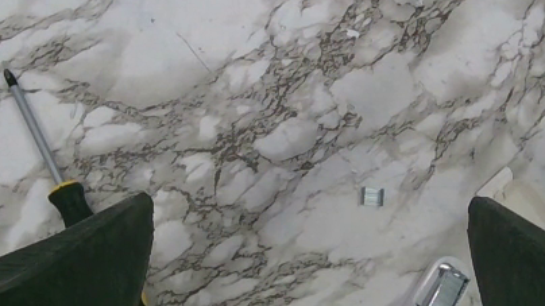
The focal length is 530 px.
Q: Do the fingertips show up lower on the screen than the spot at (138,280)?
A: No.
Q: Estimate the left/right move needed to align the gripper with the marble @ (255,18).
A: About 4.3 centimeters to the left, I think.
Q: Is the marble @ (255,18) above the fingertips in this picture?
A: Yes.
